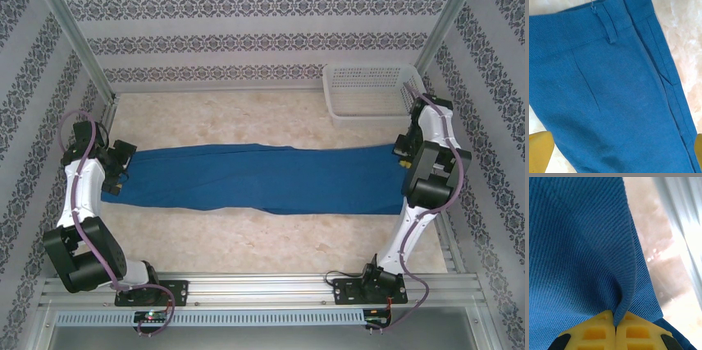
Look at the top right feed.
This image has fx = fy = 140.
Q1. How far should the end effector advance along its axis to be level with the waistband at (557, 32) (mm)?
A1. 116

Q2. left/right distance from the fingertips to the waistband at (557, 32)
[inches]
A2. left by 3.3

